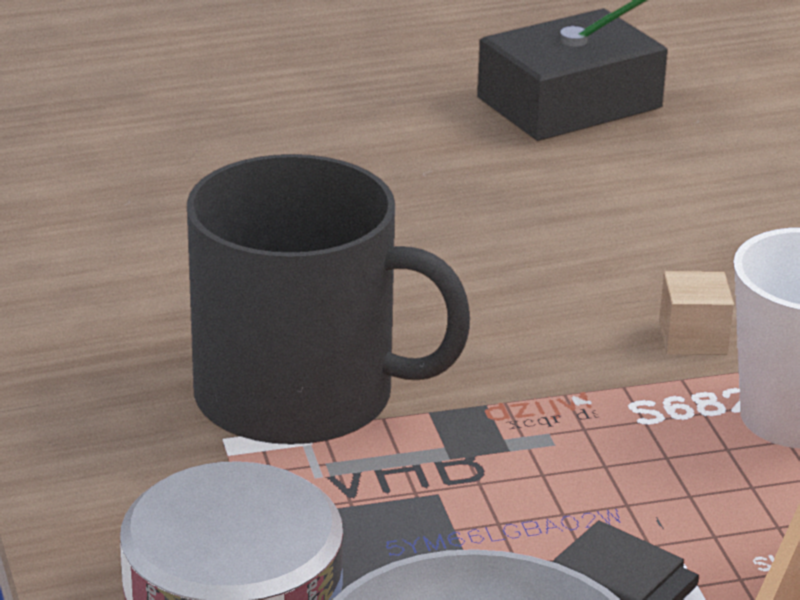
From the camera's viewpoint, the closer of the can at column 232, row 537 and the cube at column 696, row 313 is the can.
Looking through the camera, the point at column 265, row 232 is about 962 mm away.
The segment joining the point at column 406, row 279 and the can at column 232, row 537 has a length of 262 mm.
As far as I can tell, the mug at column 302, row 310 is 886 mm from the camera.
Seen from the camera, the point at column 171, row 291 lies at a depth of 1029 mm.
The mug at column 302, row 310 and the cube at column 696, row 313 sit about 199 mm from each other.
